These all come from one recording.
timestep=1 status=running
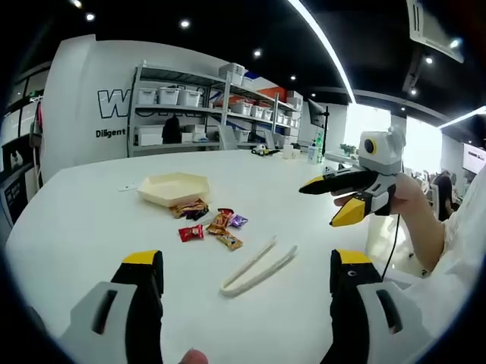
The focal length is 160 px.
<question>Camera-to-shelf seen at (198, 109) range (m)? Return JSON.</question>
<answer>{"estimate_m": 2.05}</answer>
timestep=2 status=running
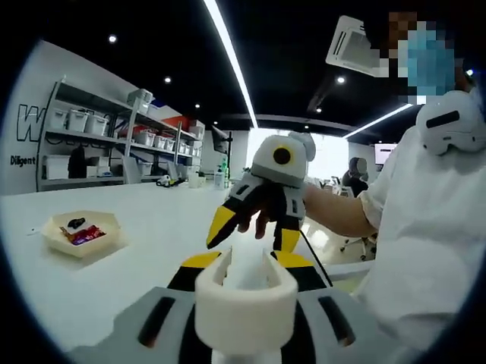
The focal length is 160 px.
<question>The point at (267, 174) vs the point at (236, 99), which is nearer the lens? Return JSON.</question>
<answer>{"estimate": "point at (267, 174)"}</answer>
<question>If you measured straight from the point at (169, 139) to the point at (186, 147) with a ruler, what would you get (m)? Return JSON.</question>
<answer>{"estimate_m": 0.78}</answer>
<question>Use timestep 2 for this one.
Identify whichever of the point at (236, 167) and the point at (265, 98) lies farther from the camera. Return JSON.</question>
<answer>{"estimate": "point at (236, 167)"}</answer>
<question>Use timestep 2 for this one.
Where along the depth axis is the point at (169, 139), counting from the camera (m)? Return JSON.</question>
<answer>{"estimate_m": 3.04}</answer>
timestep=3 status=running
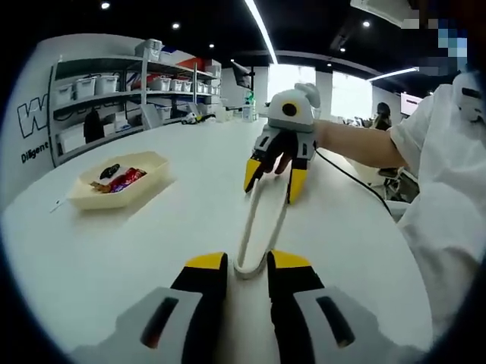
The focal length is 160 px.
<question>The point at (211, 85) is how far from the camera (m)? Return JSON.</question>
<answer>{"estimate_m": 3.86}</answer>
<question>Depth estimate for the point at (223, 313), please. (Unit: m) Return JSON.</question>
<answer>{"estimate_m": 0.08}</answer>
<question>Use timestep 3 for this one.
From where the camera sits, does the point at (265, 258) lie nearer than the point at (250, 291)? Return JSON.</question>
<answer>{"estimate": false}</answer>
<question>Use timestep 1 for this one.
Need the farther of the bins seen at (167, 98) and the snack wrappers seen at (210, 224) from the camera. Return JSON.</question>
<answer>{"estimate": "bins"}</answer>
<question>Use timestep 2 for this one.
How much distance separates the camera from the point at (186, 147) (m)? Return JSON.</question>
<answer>{"estimate_m": 3.82}</answer>
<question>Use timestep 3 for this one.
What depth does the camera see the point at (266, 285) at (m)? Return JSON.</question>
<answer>{"estimate_m": 0.10}</answer>
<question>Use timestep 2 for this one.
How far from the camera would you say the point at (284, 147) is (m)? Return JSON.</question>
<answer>{"estimate_m": 0.20}</answer>
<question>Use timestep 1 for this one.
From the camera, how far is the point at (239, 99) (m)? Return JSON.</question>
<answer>{"estimate_m": 3.22}</answer>
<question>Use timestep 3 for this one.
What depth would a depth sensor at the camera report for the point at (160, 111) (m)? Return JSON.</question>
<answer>{"estimate_m": 2.38}</answer>
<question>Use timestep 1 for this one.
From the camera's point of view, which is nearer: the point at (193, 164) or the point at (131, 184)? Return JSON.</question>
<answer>{"estimate": "point at (131, 184)"}</answer>
